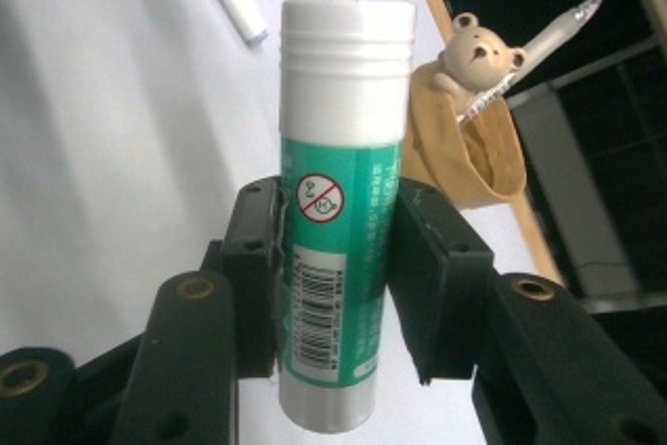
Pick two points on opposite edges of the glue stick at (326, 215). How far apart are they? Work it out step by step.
Physical span ≈ 2.1 cm
Edges: (287, 215), (392, 216)
Apparent span = sqrt((392 - 287)^2 + (216 - 215)^2) = 105 px
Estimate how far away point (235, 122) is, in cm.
21.6
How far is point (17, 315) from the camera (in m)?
0.135
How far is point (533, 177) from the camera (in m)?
1.679
